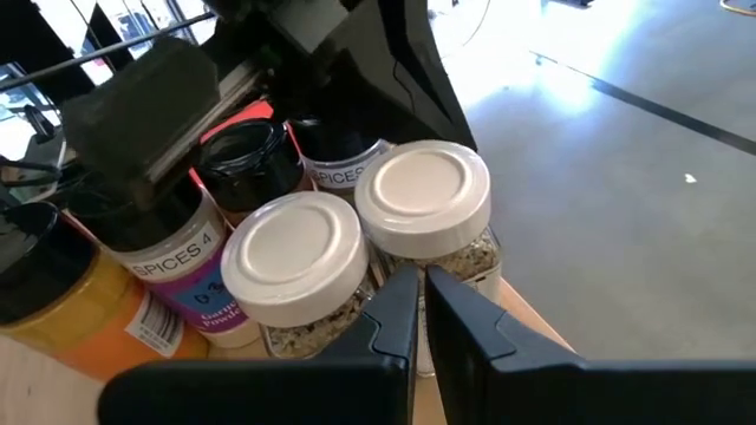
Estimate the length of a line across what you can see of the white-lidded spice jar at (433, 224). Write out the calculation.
Real size ≈ 3.8 cm
Edges: (368, 234), (490, 217)
Size in pixels = √((490 − 368)² + (234 − 217)²) = 123 px
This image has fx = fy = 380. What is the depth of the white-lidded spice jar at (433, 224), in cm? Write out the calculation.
Depth = focal length × real size ÷ size in pixels = 380 × 3.8 ÷ 123 = 11.7 cm
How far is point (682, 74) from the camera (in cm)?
171.5
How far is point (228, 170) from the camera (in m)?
0.155
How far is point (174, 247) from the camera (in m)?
0.159
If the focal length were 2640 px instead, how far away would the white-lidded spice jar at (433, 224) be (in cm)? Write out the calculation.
Depth = focal length × real size ÷ size in pixels = 2640 × 3.8 ÷ 123 = 81.6 cm
